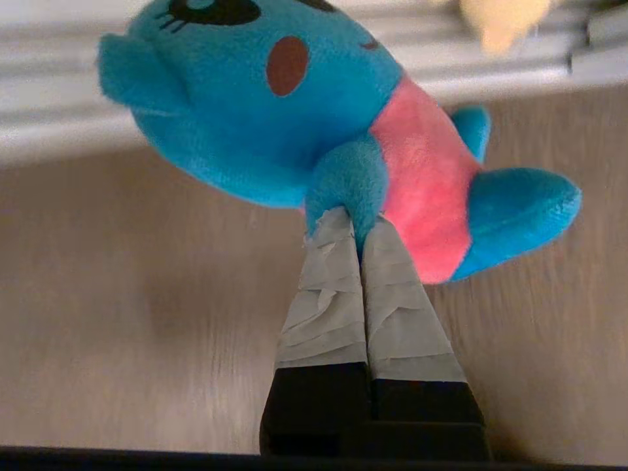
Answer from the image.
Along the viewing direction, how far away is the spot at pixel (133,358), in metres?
0.521 m

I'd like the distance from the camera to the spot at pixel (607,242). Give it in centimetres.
75.1 cm

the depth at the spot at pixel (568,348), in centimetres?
76.1 cm

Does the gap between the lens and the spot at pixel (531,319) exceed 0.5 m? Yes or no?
yes

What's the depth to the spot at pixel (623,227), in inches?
29.9 in

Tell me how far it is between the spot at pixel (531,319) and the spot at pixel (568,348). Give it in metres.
0.109 m

